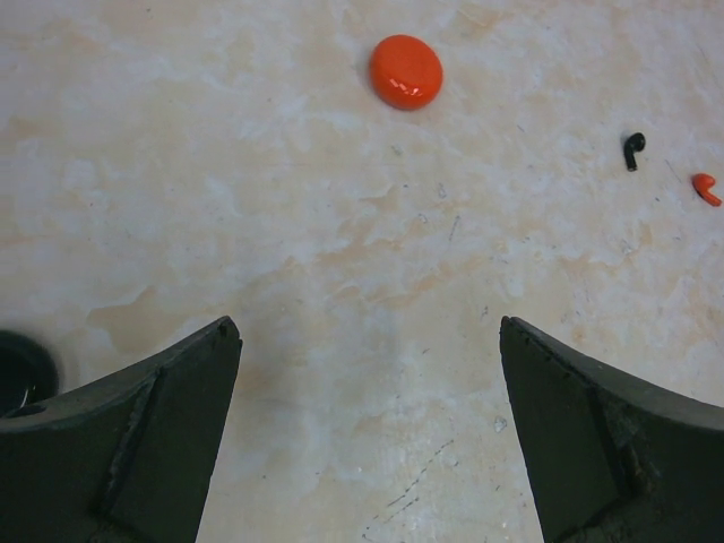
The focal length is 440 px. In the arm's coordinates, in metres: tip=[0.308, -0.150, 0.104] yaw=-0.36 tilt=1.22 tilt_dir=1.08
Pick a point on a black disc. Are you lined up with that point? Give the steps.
Black disc: pixel (17, 368)
Where the gripper would land, going straight down: (316, 362)
Gap right in the picture ≈ -0.124 m
Gap up in the picture ≈ -0.009 m
Picture right, in the arm's axes = (cos(yaw), sin(yaw)) = (cos(-0.36), sin(-0.36)) = (0.936, -0.352)
Picture up, in the arm's axes = (-sin(yaw), cos(yaw)) = (0.352, 0.936)
Move = gap right × picture right + gap up × picture up = -0.124 × (0.936, -0.352) + (-0.009) × (0.352, 0.936) = (-0.119, 0.035) m
Goal = tip + move = (0.308, -0.150) + (-0.119, 0.035) = (0.189, -0.115) m
Distance to move = √((-0.119)² + 0.035²) = 0.124 m
Lined up (within 0.02 m)? 0.124 ≥ 0.02, so no
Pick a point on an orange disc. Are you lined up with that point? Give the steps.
Orange disc: pixel (406, 72)
Where the gripper would land, going straight down: (316, 362)
Gap right in the picture ≈ 0.044 m
Gap up in the picture ≈ 0.177 m
Picture right, in the arm's axes = (cos(yaw), sin(yaw)) = (cos(-0.36), sin(-0.36)) = (0.936, -0.352)
Picture up, in the arm's axes = (-sin(yaw), cos(yaw)) = (0.352, 0.936)
Move = gap right × picture right + gap up × picture up = 0.044 × (0.936, -0.352) + 0.177 × (0.352, 0.936) = (0.103, 0.150) m
Goal = tip + move = (0.308, -0.150) + (0.103, 0.150) = (0.411, 0.000) m
Distance to move = √(0.103² + 0.150²) = 0.182 m
Lined up (within 0.02 m)? 0.182 ≥ 0.02, so no
